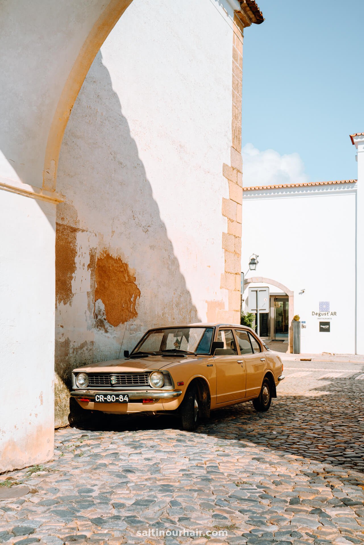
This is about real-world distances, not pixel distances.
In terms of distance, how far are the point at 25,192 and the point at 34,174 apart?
27cm

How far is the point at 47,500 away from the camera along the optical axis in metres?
4.19

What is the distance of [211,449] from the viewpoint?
5.95m

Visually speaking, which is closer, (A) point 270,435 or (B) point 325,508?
(B) point 325,508

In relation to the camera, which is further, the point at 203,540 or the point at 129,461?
the point at 129,461

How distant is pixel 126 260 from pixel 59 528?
596cm

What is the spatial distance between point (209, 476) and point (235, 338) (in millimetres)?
3837

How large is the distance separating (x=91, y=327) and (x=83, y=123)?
10.1ft

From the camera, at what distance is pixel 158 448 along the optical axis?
5.95 m

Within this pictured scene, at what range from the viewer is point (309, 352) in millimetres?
27781

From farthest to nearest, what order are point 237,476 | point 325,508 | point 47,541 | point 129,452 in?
point 129,452 → point 237,476 → point 325,508 → point 47,541

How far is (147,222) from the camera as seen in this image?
9.95 m

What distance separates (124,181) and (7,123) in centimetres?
407

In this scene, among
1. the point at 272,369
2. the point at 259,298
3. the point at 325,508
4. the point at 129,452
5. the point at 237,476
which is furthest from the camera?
the point at 259,298

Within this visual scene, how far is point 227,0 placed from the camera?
13.7 m

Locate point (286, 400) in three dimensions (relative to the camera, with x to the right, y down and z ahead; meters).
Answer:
(2.00, 2.44, 10.45)

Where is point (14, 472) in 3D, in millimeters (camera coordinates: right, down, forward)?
(-1539, 1840, 5031)

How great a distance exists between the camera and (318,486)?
459 centimetres

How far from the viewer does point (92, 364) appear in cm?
736

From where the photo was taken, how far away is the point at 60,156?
7.71 meters

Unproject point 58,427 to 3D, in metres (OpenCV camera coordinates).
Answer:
(-1.62, 2.04, 7.18)

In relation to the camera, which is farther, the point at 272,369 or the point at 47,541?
the point at 272,369

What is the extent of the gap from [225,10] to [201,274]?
6.75 metres
